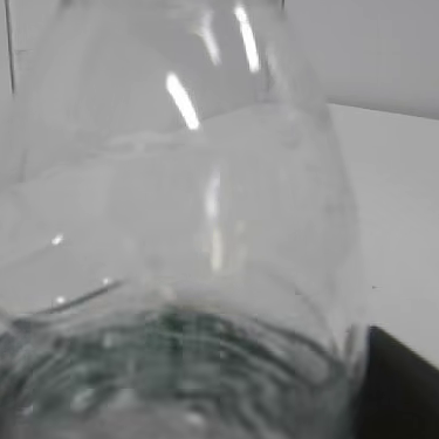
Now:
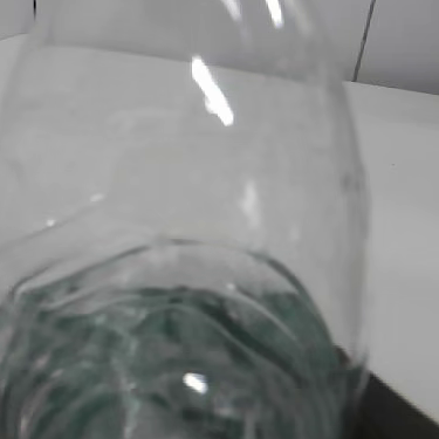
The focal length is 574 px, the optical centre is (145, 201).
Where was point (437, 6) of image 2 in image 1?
out of view
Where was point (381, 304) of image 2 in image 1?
out of view
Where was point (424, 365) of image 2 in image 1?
out of view
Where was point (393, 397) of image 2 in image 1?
on the gripper
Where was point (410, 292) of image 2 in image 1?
out of view
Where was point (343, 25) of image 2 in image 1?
out of view
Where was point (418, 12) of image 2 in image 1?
out of view
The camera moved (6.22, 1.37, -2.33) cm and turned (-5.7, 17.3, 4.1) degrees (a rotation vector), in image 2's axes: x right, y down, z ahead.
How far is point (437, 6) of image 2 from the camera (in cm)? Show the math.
Match in image 1: out of view, so can't triangulate
Estimated depth ≈ 61.5 cm
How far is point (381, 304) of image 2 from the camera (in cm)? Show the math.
Match in image 1: out of view, so can't triangulate
Estimated depth ≈ 28.0 cm
